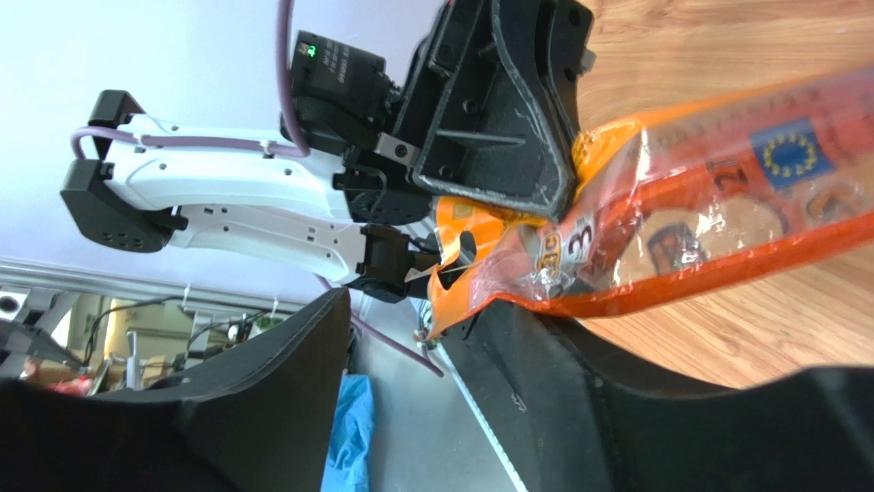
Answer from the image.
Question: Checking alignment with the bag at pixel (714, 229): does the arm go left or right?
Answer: right

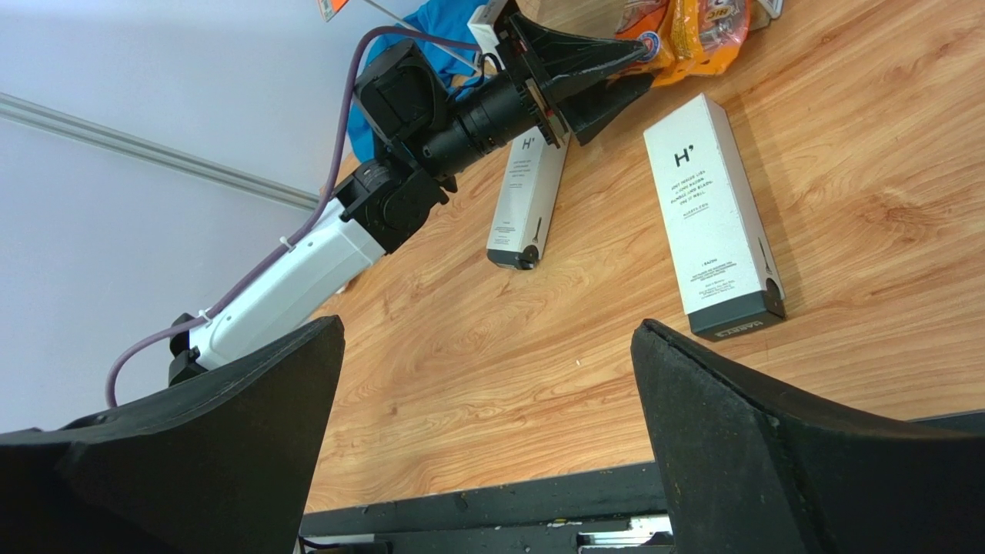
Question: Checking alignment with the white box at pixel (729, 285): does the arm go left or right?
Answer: right

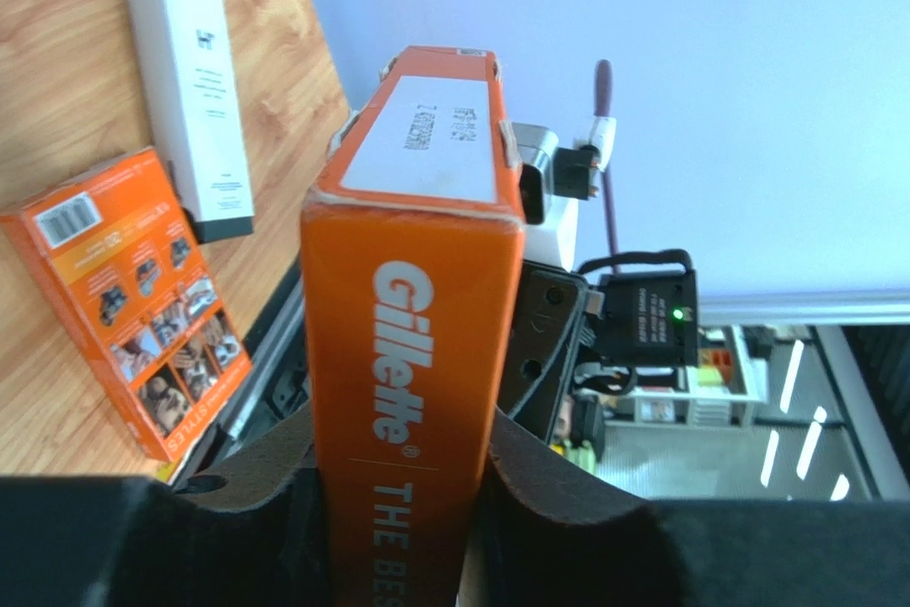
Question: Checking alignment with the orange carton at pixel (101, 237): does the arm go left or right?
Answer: left

